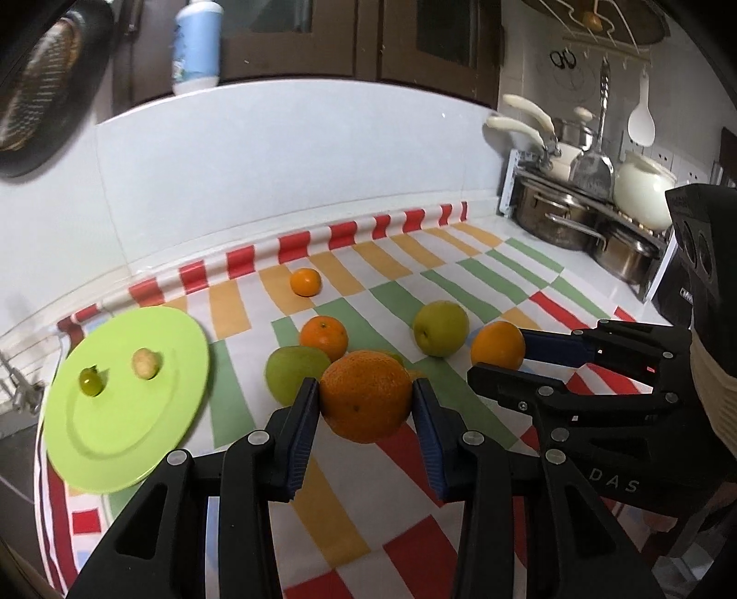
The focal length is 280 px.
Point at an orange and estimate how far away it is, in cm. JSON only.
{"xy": [367, 387], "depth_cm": 10.6}
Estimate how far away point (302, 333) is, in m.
0.231
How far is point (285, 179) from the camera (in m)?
0.329
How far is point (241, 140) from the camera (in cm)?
26.7
